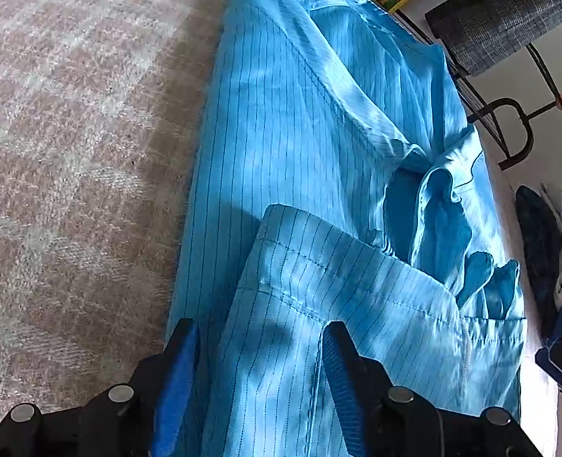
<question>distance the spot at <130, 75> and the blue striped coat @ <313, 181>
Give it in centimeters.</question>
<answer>12.5</answer>
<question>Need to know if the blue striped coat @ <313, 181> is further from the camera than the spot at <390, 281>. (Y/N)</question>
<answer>Y</answer>
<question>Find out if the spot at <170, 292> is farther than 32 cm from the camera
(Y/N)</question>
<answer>N</answer>
